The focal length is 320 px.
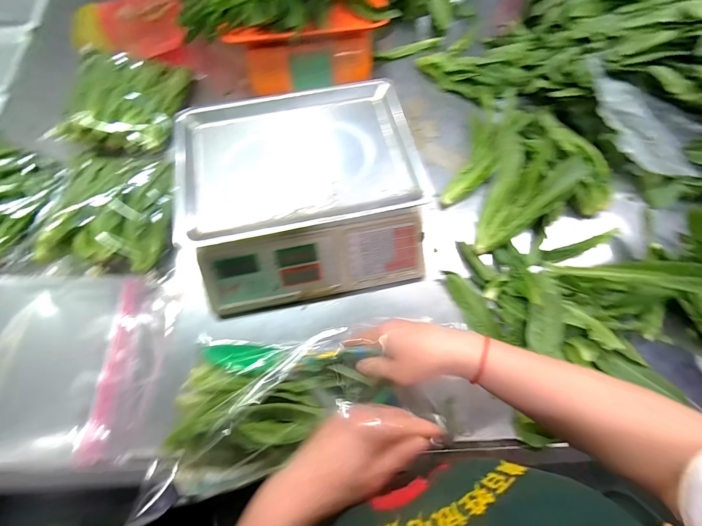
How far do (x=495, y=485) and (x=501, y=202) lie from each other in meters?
0.427

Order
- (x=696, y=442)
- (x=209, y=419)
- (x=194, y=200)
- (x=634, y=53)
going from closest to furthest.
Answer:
(x=696, y=442) < (x=209, y=419) < (x=194, y=200) < (x=634, y=53)

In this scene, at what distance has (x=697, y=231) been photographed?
1.565 ft

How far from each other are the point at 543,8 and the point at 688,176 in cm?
44.9

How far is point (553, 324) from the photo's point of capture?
45.1 centimetres

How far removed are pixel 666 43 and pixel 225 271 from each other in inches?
31.18

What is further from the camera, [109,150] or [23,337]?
[109,150]

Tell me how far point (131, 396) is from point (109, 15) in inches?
33.46

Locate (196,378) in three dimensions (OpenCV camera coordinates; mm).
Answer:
(-183, 137, 379)

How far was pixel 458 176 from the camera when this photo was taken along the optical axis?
0.565m

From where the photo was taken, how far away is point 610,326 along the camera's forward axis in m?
0.450

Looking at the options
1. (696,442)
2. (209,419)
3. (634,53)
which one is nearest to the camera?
(696,442)

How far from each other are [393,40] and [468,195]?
453 millimetres

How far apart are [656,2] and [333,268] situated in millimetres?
721

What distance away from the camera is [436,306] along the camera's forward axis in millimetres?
490

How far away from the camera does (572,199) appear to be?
0.554 meters

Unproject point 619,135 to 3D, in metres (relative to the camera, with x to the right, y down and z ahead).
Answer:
(0.435, -0.206, 0.518)

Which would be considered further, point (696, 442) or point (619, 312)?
point (619, 312)

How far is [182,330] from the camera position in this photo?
0.471 meters

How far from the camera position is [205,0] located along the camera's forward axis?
540 millimetres

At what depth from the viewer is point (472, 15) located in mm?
740

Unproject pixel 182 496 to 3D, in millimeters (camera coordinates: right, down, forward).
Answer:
(-178, 246, 338)

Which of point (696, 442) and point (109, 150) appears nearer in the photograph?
point (696, 442)
